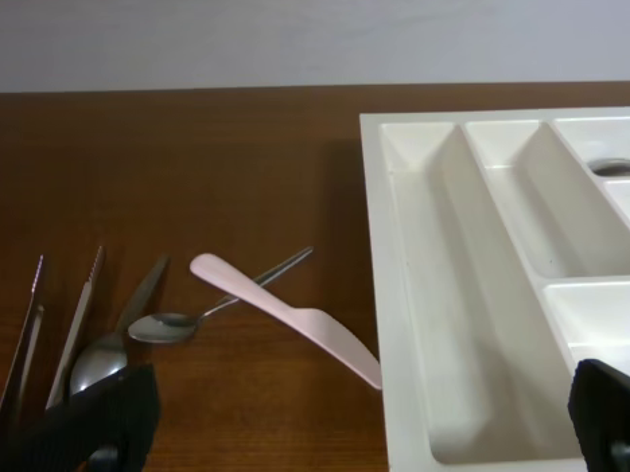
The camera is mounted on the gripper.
**Question:** How far should the end effector advance along its axis to be level with the metal spoon located at 170,328 (cm)? A rough figure will do.
**Answer:** Approximately 15cm.

**Question:** How far past the fingertips, in the pointing direction, is the tray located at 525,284 (cm)? A rough figure will do.
**Answer:** Approximately 15cm.

**Question:** Could you tell me how far to the left or right the tray is from the fingers (cm)? A rough figure will do.
**Answer:** Right by 9cm.

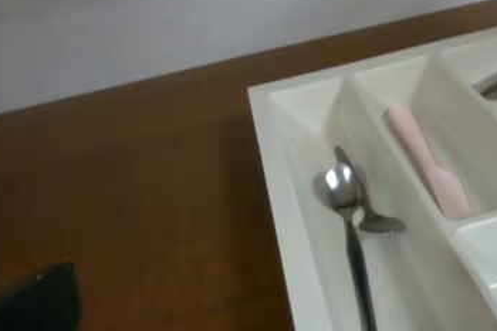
**Question:** How far should the end effector advance along its axis to be level with the long metal handle located at 352,246 (cm)? A rough figure will do.
**Answer:** Approximately 18cm.

**Question:** How far past the fingertips, in the pointing direction, is the utensil located at 344,196 (cm)? A rough figure will do.
**Answer:** Approximately 21cm.

**Question:** Could you tell me how far to the left or right the long metal handle located at 352,246 is from the fingers (cm)? A rough figure will do.
**Answer:** Right by 4cm.

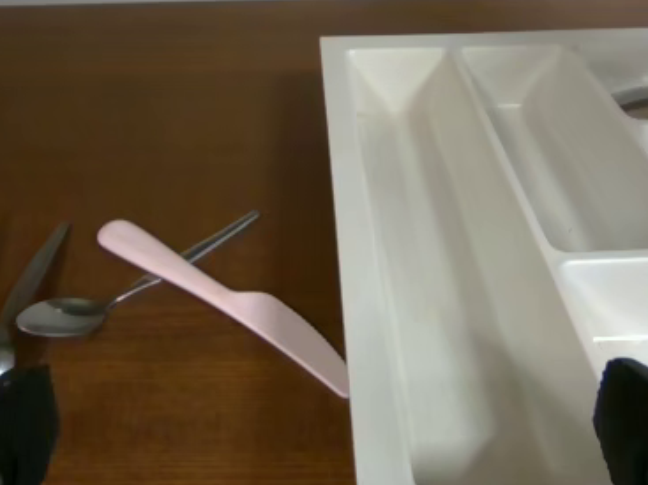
**Question:** How far should the end effector advance along its axis to be level with the metal spoon located at 640,97 (cm)? A rough figure will do.
**Answer:** Approximately 35cm.

**Question:** How far past the fingertips, in the pointing direction, is the tray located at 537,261 (cm)? A rough figure will do.
**Answer:** Approximately 15cm.

**Question:** Could you tell me how far to the left or right the tray is from the fingers (cm)? A rough figure will do.
**Answer:** Right by 9cm.

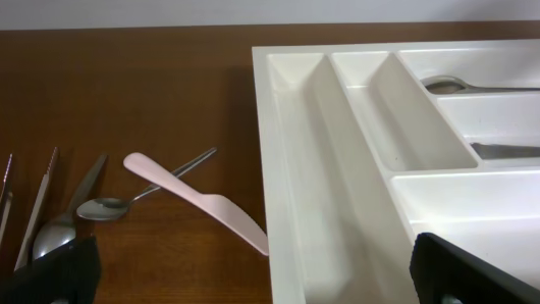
**Question:** How far should the end effector advance along its axis to be level with the tray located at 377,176 (cm)? A rough figure will do.
**Answer:** Approximately 15cm.

**Question:** How far past the fingertips, in the pointing direction, is the metal spoon located at 101,209 (cm)? A rough figure will do.
**Answer:** Approximately 15cm.

**Question:** Could you tell me how far to the left or right the tray is from the fingers (cm)? A rough figure will do.
**Answer:** Right by 9cm.

